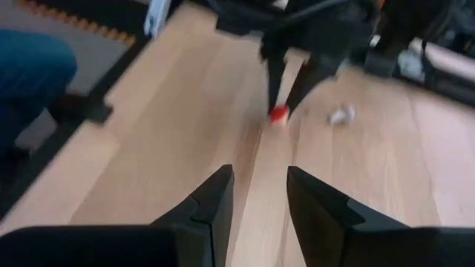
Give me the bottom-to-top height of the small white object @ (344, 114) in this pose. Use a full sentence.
The small white object @ (344, 114) rises 0.9 inches from the tabletop.

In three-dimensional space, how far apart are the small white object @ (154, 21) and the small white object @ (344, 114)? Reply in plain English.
Straight-line distance, the small white object @ (154, 21) to the small white object @ (344, 114): 11.7 inches.

